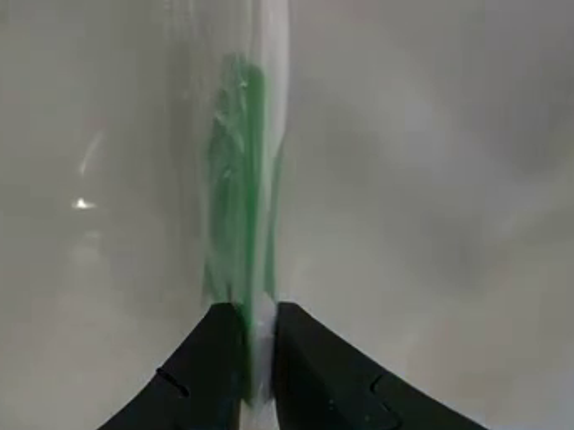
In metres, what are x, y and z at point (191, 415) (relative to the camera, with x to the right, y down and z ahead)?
(-0.011, 0.023, 0.061)

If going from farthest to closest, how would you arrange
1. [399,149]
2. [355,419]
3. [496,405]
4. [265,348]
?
1. [496,405]
2. [399,149]
3. [265,348]
4. [355,419]

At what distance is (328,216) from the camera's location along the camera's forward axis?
129 millimetres

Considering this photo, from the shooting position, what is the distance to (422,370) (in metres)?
0.143

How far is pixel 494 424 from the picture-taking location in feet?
0.497

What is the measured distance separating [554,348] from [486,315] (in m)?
0.023

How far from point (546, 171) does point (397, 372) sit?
0.060 meters

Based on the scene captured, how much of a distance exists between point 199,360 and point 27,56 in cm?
7.1

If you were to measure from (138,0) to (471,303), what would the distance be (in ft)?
0.345

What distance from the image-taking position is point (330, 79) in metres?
0.121

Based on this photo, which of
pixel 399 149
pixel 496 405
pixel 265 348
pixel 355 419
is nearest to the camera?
pixel 355 419

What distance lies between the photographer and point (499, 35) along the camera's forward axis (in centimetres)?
12.7

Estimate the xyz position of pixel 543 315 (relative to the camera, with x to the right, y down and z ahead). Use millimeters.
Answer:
(64, 26, 145)

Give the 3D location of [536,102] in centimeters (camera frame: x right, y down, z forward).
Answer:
(5.6, -2.5, 13.3)

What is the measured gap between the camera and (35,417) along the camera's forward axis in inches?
4.86

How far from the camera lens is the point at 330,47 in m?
0.119

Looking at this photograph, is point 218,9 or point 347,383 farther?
point 218,9

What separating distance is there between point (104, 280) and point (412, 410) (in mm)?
79

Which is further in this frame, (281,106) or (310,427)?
(281,106)

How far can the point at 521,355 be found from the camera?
0.147 meters

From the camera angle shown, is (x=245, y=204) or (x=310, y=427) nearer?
(x=310, y=427)

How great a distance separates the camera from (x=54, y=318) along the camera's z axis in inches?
4.69

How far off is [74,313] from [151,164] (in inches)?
1.55
